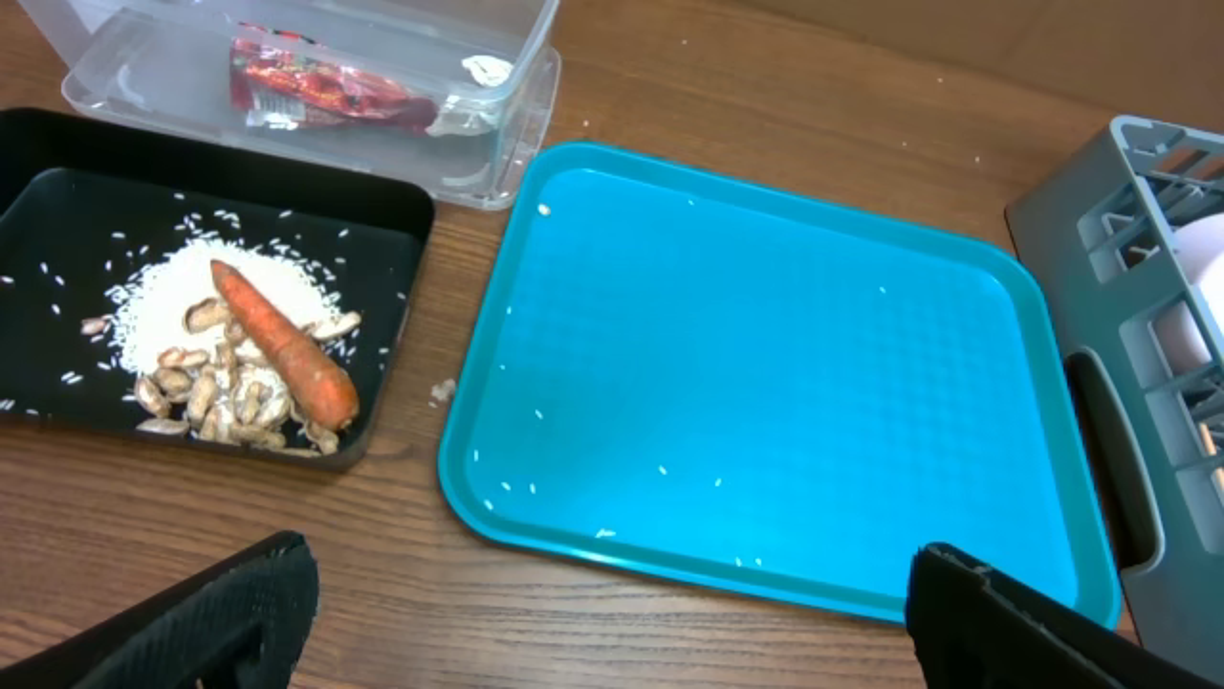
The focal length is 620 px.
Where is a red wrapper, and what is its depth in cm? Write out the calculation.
Location: (295, 92)
Endpoints: (231, 77), (423, 128)
Apparent size = √((423 - 231)² + (128 - 77)²) = 199 px
Physical size ≈ 12.9 cm
Distance = focal length · physical size / apparent size = 620 · 12.9 / 199 = 40.2 cm
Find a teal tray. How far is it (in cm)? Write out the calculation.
Location: (762, 402)
Endpoints: (476, 328), (1084, 458)
Apparent size = √((1084 - 476)² + (458 - 328)²) = 622 px
Physical size ≈ 41.2 cm
Distance = focal length · physical size / apparent size = 620 · 41.2 / 622 = 41.1 cm
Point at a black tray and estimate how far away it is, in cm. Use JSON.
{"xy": [96, 175], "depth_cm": 39.7}
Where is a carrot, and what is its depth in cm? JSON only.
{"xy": [316, 379], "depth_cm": 32.7}
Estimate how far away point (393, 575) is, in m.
0.318
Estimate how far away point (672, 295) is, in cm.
43.2
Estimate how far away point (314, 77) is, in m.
0.424
